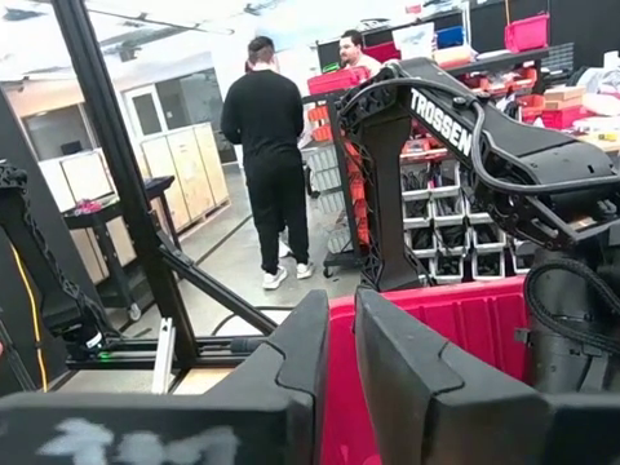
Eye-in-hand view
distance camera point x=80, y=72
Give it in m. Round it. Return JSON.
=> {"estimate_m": 0.6}
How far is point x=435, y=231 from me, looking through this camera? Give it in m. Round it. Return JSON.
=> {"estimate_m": 2.2}
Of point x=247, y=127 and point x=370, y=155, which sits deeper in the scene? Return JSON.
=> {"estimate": "point x=247, y=127"}
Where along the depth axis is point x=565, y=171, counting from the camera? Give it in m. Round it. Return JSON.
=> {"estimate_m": 0.3}
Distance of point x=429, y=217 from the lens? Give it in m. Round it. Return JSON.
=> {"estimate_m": 2.1}
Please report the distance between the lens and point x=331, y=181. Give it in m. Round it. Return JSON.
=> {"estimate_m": 2.7}
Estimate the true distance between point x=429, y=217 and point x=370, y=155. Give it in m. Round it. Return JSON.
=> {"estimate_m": 1.7}
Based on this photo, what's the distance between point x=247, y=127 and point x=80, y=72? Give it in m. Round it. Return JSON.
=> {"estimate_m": 1.9}
